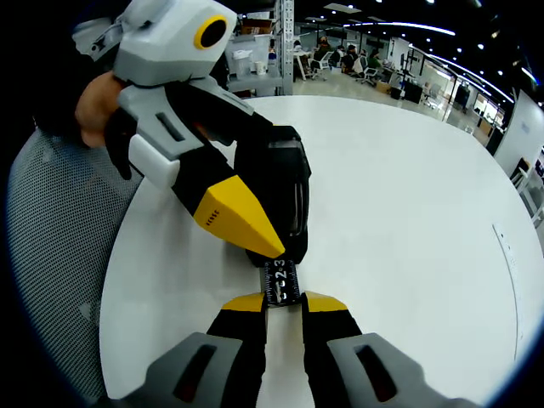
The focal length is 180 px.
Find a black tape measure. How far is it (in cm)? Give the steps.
Position in the image: (282, 289)
Edges: (264, 285), (297, 279)
Span in the image = √((297 - 264)² + (285 - 279)²) = 34 px
True span ≈ 2.3 cm
Depth = focal length · true span / span in the image = 180 · 2.3 / 34 = 12.2 cm
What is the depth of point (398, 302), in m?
0.11
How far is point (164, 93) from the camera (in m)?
0.08
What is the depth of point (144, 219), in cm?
17.0
